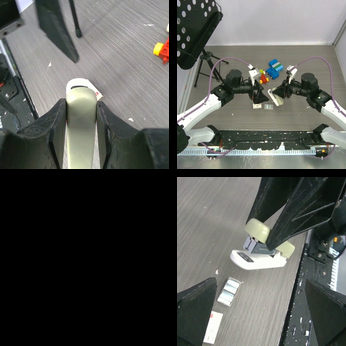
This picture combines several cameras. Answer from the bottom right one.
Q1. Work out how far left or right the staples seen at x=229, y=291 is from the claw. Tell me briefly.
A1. It comes to 0.068 m to the left.

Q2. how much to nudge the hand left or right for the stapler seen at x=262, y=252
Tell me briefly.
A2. I'd say 0.002 m to the right.

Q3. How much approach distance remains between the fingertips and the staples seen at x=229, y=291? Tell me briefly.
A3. Around 0.078 m to go.

